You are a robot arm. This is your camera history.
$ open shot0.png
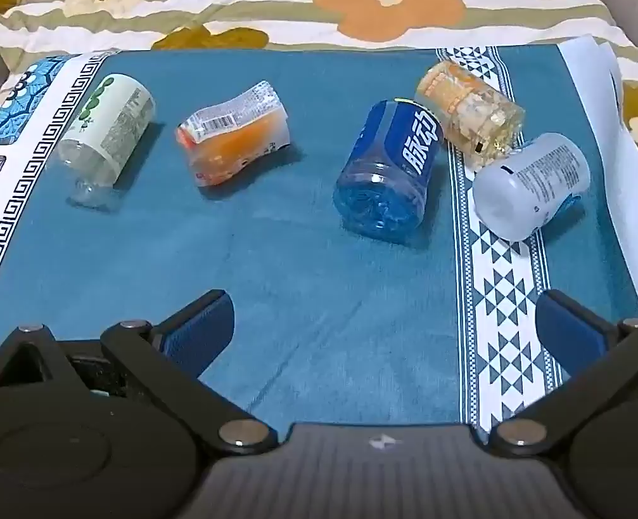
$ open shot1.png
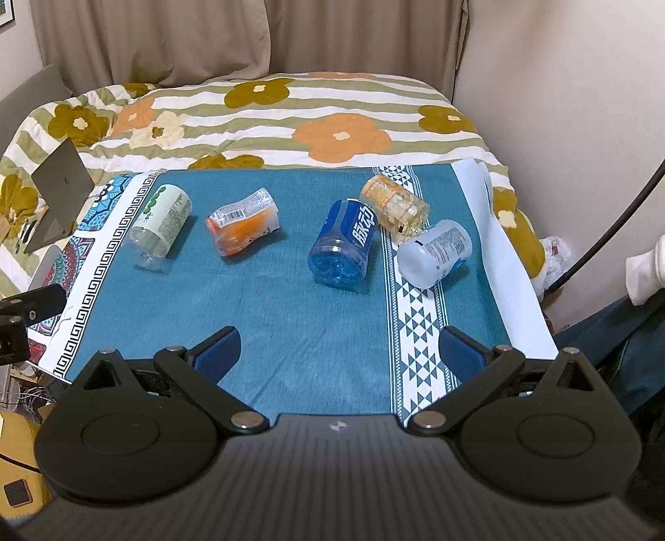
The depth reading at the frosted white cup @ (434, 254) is 0.324 meters.
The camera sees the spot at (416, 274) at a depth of 0.346 meters.
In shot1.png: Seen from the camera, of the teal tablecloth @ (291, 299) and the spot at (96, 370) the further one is the teal tablecloth @ (291, 299).
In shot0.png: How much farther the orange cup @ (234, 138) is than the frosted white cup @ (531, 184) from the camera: 0.055 meters.
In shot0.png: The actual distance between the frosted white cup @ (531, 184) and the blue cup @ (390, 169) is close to 0.098 meters.
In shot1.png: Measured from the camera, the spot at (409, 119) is 0.978 meters away.
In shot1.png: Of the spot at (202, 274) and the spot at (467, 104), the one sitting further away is the spot at (467, 104).
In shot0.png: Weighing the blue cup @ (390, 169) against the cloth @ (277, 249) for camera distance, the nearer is the blue cup.
